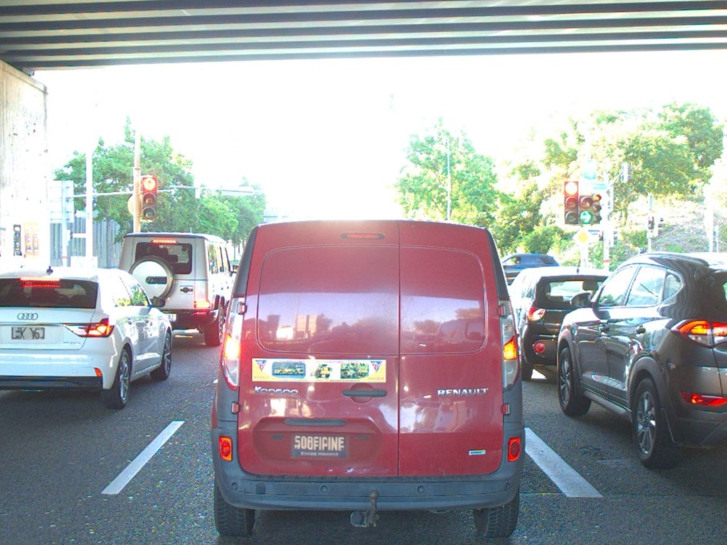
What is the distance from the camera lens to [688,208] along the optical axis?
71271 millimetres

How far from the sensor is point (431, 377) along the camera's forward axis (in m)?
5.08

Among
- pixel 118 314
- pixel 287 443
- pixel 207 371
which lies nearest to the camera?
pixel 287 443

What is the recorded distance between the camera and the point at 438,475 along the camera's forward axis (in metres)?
5.03

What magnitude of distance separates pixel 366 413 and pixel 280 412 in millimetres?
453

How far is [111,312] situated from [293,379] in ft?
17.9

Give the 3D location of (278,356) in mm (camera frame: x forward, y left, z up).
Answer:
(5063, 443, -417)

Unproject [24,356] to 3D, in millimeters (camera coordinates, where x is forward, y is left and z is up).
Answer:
(9609, 3354, -787)

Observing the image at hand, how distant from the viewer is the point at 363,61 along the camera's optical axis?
19.1 meters

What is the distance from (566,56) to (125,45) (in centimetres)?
826

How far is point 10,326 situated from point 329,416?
18.8 feet

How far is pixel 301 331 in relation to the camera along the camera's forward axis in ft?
16.8

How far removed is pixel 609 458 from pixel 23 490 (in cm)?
448

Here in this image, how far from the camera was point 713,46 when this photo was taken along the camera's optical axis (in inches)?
715

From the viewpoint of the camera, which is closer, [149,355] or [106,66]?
[149,355]

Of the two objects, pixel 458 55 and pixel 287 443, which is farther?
pixel 458 55

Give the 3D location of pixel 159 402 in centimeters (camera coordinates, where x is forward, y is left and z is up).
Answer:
(1070, 225, -137)

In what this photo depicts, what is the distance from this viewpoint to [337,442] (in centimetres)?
502

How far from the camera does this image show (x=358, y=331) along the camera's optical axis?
5064 millimetres

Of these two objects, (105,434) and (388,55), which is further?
(388,55)

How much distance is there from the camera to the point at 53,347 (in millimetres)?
9667

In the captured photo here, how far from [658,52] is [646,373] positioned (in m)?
12.0

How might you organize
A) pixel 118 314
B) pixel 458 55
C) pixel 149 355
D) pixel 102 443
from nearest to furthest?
1. pixel 102 443
2. pixel 118 314
3. pixel 149 355
4. pixel 458 55
